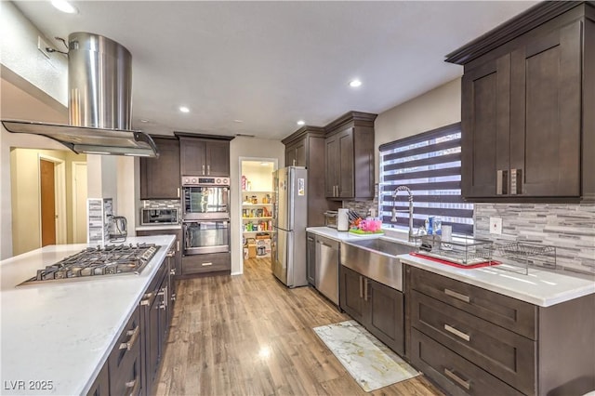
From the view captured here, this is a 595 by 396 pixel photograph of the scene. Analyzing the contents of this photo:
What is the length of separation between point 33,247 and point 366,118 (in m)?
5.71

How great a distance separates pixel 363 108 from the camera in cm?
317

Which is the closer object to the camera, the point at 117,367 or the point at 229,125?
the point at 117,367

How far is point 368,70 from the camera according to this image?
2.17 metres

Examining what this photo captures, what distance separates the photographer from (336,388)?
73.4 inches

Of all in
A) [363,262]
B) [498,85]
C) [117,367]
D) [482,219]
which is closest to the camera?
[117,367]

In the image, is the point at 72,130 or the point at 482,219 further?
the point at 482,219

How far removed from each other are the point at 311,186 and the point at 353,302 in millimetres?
1877

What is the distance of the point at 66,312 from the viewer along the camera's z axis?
108 centimetres

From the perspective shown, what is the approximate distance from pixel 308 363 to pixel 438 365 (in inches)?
39.0

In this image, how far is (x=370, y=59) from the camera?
1993 millimetres

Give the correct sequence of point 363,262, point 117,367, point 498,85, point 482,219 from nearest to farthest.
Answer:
point 117,367 → point 498,85 → point 482,219 → point 363,262

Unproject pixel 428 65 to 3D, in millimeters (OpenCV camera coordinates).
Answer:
(1073, -1088, 2098)

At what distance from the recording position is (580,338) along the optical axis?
1.39 meters

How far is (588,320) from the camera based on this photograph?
1.41m

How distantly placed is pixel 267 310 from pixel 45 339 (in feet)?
8.15

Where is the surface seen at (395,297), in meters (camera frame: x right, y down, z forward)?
(0.83, 0.85, 2.16)

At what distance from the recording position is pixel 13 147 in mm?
3227

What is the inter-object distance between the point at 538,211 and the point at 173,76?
306 cm

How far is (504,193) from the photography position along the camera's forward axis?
1.68 meters

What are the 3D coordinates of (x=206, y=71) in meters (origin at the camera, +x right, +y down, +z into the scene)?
(-0.77, -1.08, 2.18)

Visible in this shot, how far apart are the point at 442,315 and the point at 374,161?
2.15 meters
